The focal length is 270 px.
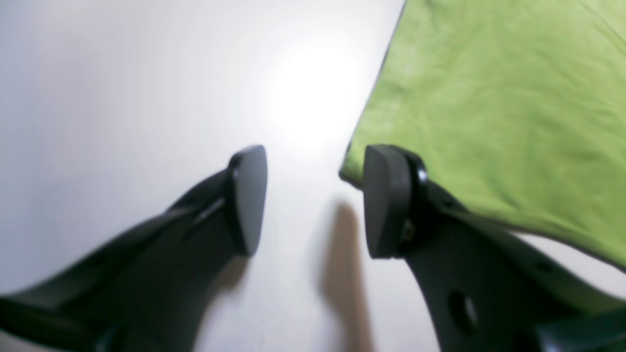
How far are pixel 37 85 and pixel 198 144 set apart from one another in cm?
8.6

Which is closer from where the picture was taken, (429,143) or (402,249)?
(402,249)

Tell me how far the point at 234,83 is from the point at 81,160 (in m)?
0.083

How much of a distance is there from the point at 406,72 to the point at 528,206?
0.347 feet

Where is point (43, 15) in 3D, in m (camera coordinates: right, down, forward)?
(-0.149, -0.088, 0.139)

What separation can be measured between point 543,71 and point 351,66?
0.431 feet

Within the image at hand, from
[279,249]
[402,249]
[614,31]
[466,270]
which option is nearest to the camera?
[466,270]

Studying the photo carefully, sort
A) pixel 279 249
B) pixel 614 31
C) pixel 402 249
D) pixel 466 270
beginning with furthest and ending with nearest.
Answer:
pixel 614 31, pixel 279 249, pixel 402 249, pixel 466 270

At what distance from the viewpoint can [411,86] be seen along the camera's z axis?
0.159m

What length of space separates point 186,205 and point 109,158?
86mm

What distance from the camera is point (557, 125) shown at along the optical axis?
167 millimetres

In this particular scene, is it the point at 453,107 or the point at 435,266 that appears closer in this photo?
the point at 435,266

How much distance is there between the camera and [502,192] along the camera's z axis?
0.498 ft

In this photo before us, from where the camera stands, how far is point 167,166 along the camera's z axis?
131mm

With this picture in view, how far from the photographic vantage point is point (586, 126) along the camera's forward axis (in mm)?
170

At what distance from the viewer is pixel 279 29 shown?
156 millimetres

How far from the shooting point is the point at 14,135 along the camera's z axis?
0.125 m

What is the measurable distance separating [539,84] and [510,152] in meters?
0.056

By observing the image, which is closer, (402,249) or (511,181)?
(402,249)

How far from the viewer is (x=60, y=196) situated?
122mm

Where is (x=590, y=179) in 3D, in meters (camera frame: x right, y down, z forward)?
(0.169, 0.000, 0.162)

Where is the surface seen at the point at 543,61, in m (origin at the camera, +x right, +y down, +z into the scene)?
(0.151, -0.079, 0.176)

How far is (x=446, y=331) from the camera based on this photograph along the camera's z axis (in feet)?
0.246
